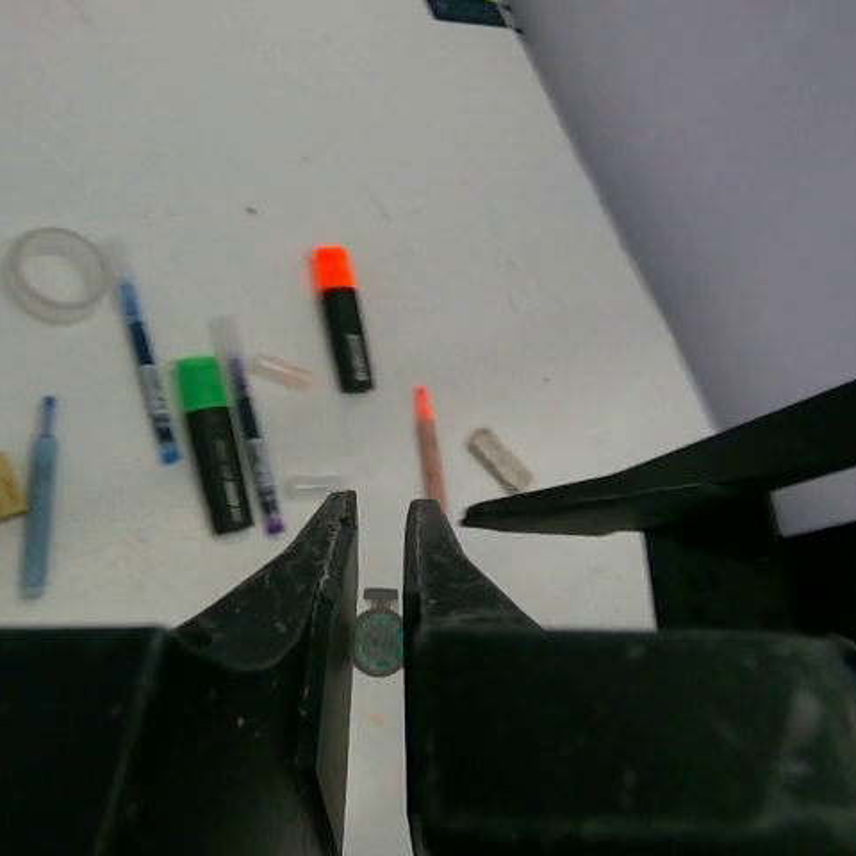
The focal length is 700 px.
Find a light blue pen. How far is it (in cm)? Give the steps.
Position in the image: (36, 496)
Edge pixels: (32, 600), (49, 396)
Size in the image = √((49 - 32)² + (600 - 396)²) = 205 px
Actual size ≈ 10.7 cm
Distance from the camera = focal length × actual size / size in the image = 700 × 10.7 / 205 = 36.5 cm
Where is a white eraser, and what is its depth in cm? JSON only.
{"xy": [500, 455], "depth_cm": 52.0}
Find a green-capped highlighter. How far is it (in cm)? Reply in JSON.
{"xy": [213, 441], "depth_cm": 40.3}
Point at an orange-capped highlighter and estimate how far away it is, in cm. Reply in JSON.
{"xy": [343, 316], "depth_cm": 48.0}
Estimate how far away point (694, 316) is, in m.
0.732
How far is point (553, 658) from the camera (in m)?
0.033
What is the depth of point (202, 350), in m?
0.432
